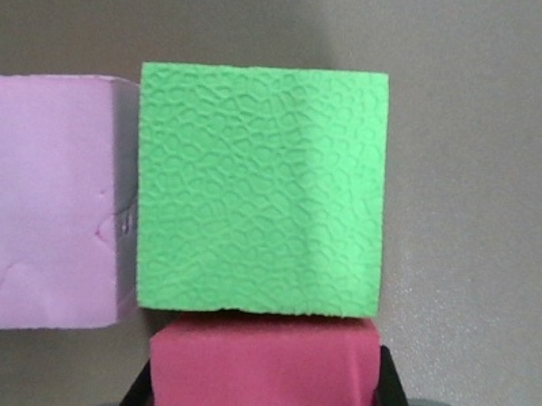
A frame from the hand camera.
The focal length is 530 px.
Along the tool's up/down axis, how far is the pale pink block at (7, 175) from the gripper's pointing line? Tell me briefly.
=> Estimate: 2.5 inches up.
In 3D, how far are the fingertips from the green block at (263, 159)? Tell me briefly.
=> Roughly 2.9 inches.
How far do I shift left or right to line up with the pale pink block at (7, 175)? Tell me briefly.
=> Around 2.5 inches to the left.
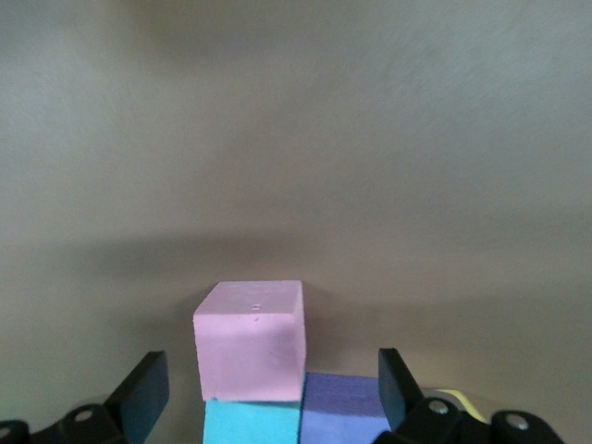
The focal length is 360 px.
In 3D, how far are the fingertips from the plain pale pink foam cube? Tell me briefly.
=> Roughly 2.3 inches.
